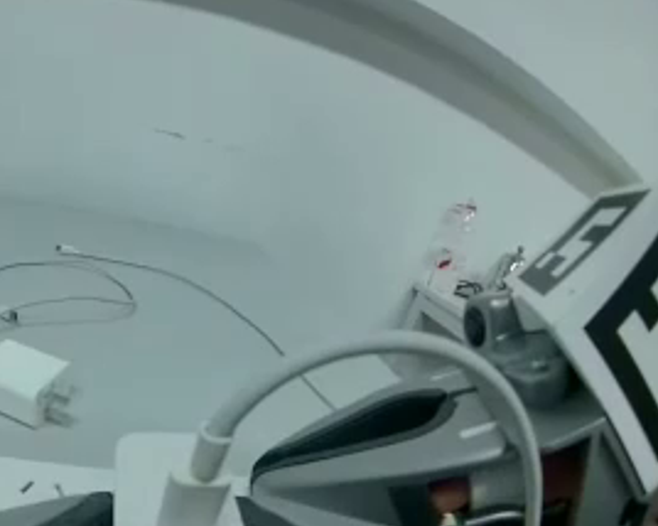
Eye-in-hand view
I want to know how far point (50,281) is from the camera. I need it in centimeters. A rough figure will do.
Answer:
35 centimeters.
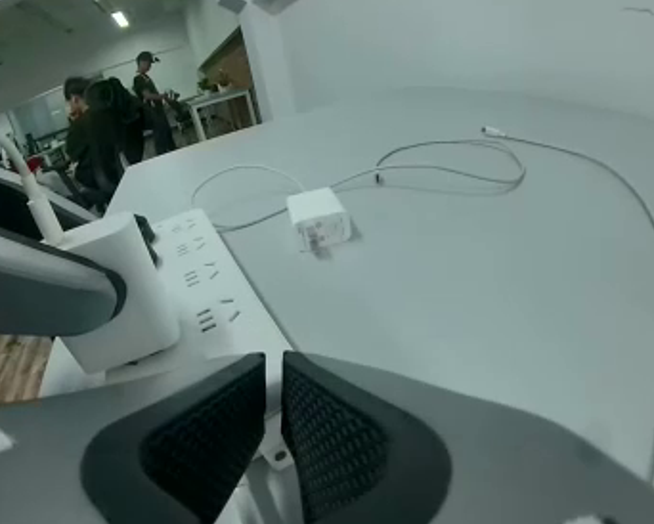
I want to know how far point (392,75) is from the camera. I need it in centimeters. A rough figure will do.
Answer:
114 centimeters.
